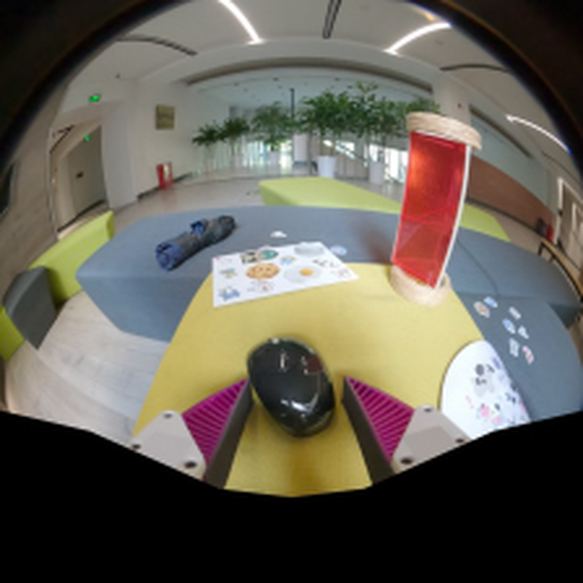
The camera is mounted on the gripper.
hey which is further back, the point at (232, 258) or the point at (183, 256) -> The point at (183, 256)
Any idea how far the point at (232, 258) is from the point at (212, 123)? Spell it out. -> Seven hundred nineteen centimetres
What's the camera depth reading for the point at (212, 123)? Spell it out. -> Five hundred nine centimetres
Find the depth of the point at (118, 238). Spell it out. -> Sixty-nine centimetres
